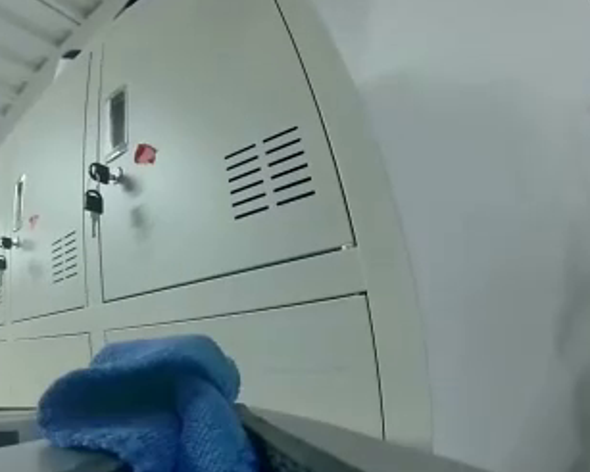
Estimate how far from the lens the spot at <50, 373> is. Tell me briefly.

0.275 m from the camera.

Estimate how far from the lens the spot at <423, 94> is. Tell me briefly.

0.250 m from the camera.

Estimate how far from the lens the spot at <141, 398> is. Tell me briefly.

0.066 m from the camera.

Estimate how far from the lens the spot at <344, 221> is. Tell me briefly.

0.200 m from the camera.

Estimate how far from the lens the spot at <273, 106> is. Tell me briefly.

0.234 m from the camera.

Estimate how far from the lens the spot at <400, 298> is. Tell me briefly.

0.181 m from the camera.

The spot at <344, 150>: less than 0.5 m from camera?

yes

